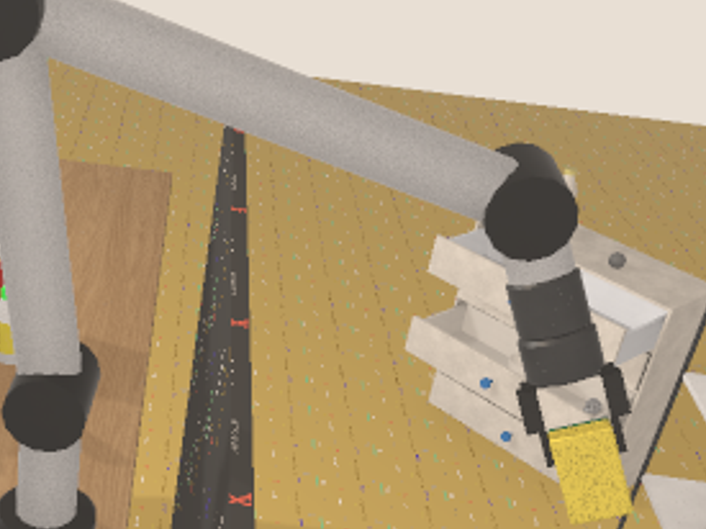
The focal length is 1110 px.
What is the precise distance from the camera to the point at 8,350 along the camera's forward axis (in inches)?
54.08

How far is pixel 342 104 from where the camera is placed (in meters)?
0.95

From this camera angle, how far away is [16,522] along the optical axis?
106.5cm

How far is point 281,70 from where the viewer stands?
3.077 ft
